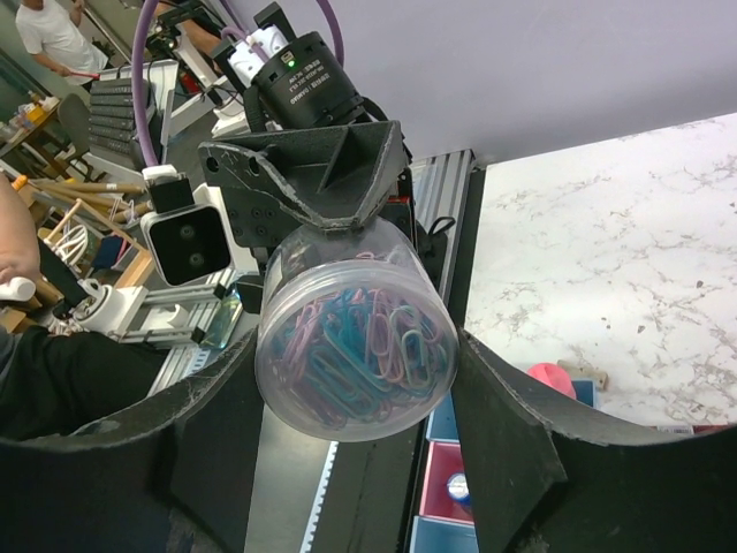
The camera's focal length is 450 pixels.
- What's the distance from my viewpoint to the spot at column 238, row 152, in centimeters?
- Approx. 20.6 centimeters.
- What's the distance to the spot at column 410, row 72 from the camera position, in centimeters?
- Approx. 77.0 centimeters.
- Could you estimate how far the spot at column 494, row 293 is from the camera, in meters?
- Approx. 0.649 meters.
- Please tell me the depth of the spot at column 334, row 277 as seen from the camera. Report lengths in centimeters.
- Approx. 12.0 centimeters.
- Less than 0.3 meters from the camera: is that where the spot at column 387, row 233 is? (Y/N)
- Y.
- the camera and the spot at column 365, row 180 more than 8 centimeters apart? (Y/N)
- Y.
